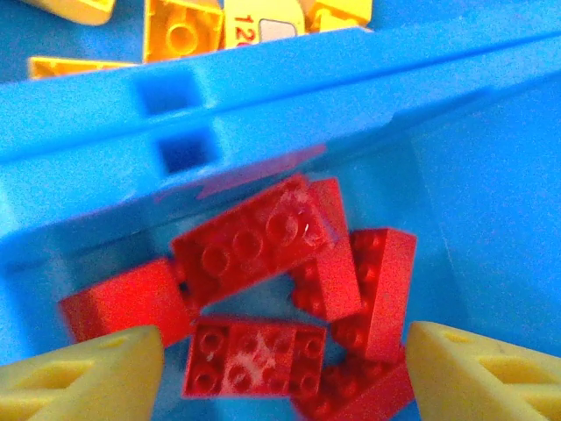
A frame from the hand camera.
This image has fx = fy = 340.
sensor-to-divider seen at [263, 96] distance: 0.064 metres.
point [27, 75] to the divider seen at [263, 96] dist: 0.138 metres.
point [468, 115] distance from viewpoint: 0.170 metres.
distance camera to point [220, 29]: 0.150 metres.
